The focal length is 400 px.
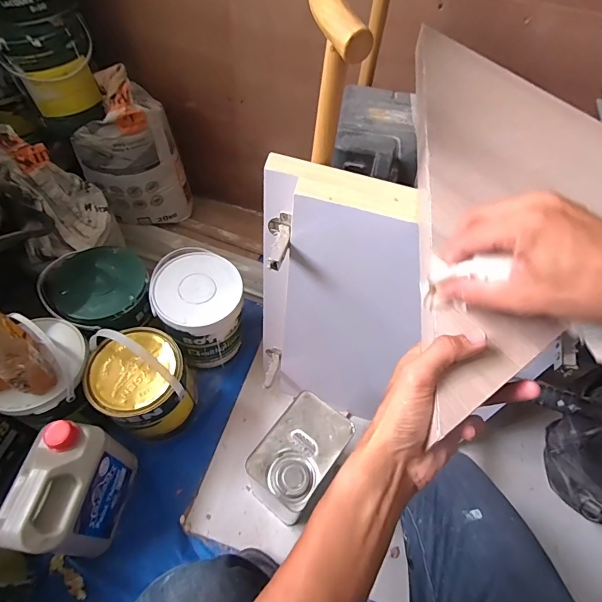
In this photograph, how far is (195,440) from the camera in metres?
0.803

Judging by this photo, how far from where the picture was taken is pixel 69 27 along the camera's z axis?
2.542 ft

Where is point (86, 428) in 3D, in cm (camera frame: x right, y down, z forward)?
(-33.2, 19.8, 61.3)

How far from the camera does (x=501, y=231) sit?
0.908ft

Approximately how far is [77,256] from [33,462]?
399mm

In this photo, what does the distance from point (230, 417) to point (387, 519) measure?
0.605 metres

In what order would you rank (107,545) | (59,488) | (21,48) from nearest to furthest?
(59,488), (107,545), (21,48)

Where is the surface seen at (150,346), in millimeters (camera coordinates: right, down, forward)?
(-258, 79, 681)

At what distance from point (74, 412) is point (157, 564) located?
0.981 feet

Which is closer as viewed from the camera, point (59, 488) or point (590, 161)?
point (590, 161)

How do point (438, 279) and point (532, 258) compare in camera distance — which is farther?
point (438, 279)

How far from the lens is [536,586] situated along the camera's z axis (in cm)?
46.1

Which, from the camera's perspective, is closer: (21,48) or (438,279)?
(438,279)

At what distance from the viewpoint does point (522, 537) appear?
0.512 meters

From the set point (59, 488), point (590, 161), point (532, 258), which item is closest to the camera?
point (532, 258)

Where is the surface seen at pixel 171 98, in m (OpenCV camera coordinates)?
(-0.312, -0.489, 0.956)

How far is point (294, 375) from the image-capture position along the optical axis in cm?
76.2

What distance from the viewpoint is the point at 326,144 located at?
0.456m

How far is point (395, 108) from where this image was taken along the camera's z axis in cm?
60.5

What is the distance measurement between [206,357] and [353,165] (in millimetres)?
515

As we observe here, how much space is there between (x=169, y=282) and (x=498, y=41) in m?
0.734

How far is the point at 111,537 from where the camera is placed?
66.8cm

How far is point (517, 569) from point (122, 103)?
1011mm
